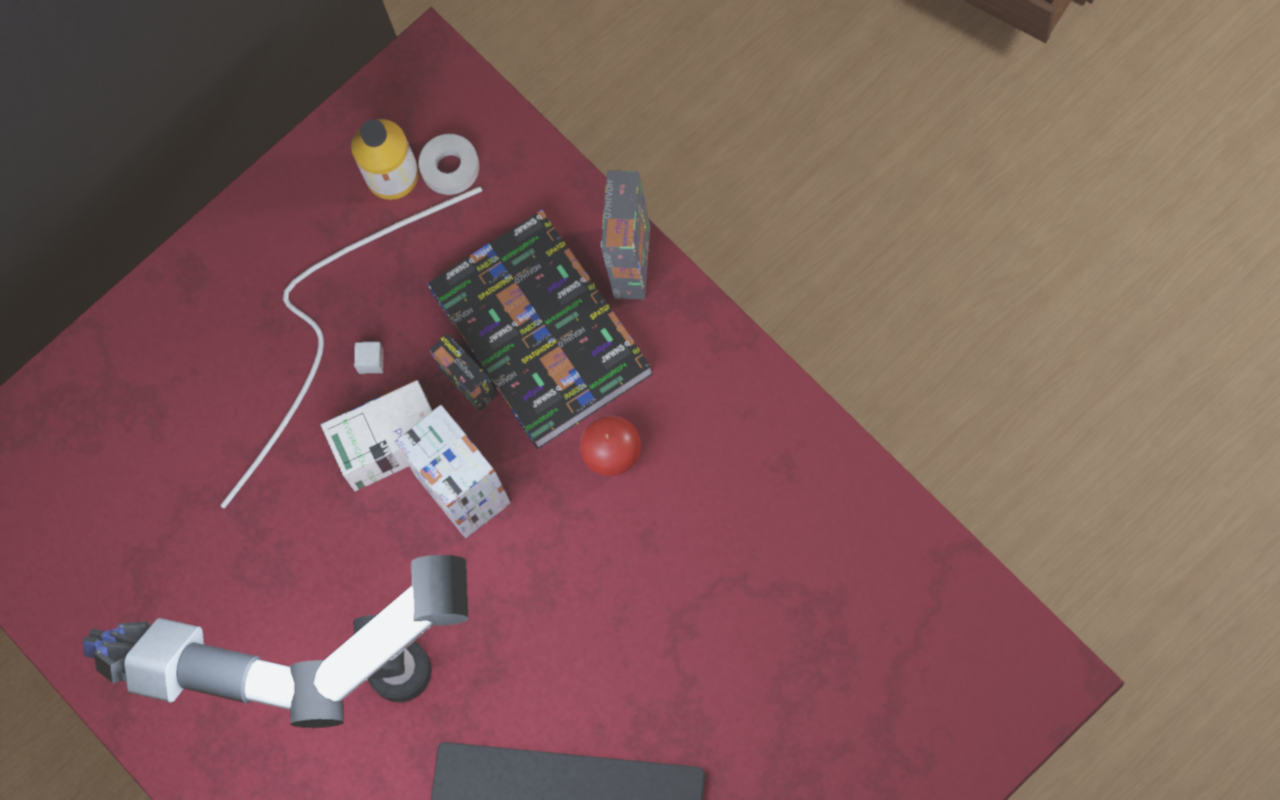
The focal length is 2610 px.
Prompt: How far off is the bottle seen at [385, 158] from whoever took this picture? Round it.
Response: 305 centimeters

Prompt: Would you say the box seen at [453, 471] sits under 150 centimeters away from the camera? Answer yes or no.
Response: No

Prompt: Along the viewing direction, how far away is the point at [955, 746]? Round it.
Response: 291 centimeters

